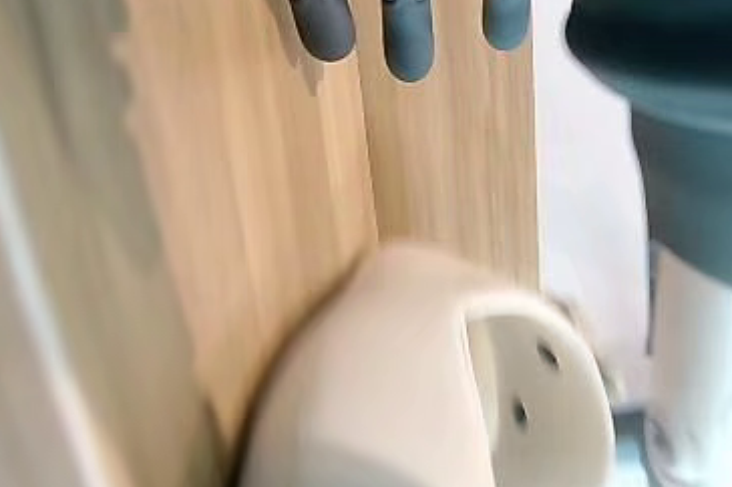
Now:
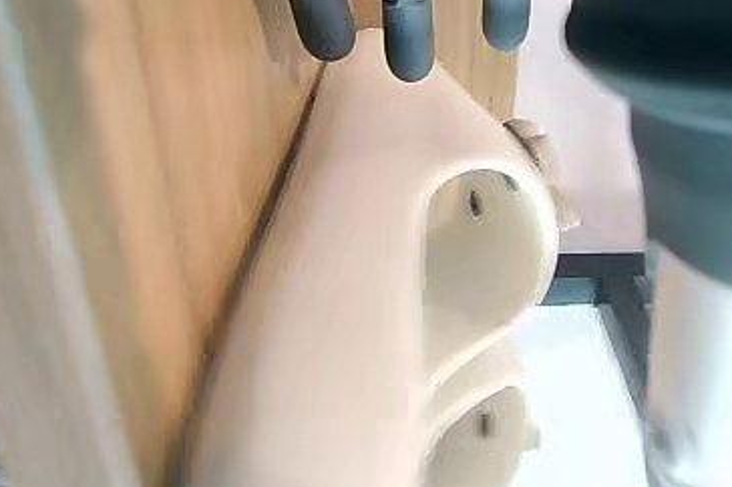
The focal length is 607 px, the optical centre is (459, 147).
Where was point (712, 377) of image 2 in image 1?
on the gripper
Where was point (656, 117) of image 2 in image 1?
on the gripper
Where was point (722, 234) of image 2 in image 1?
on the gripper
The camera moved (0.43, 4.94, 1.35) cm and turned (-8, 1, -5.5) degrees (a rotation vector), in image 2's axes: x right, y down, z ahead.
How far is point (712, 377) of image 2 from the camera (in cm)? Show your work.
Match in image 1: it moves with the camera, so can't triangulate
Estimated depth ~ 7.5 cm
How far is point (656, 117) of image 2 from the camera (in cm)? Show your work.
Match in image 1: it moves with the camera, so can't triangulate
Estimated depth ~ 6.4 cm
